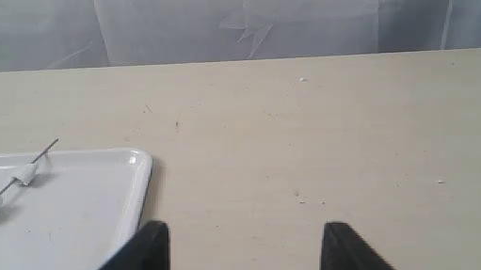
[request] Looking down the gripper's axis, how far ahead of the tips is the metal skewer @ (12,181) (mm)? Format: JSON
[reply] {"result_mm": 301}
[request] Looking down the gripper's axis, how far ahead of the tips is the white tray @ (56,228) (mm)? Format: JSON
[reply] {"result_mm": 234}
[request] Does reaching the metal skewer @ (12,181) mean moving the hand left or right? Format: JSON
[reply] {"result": "left"}
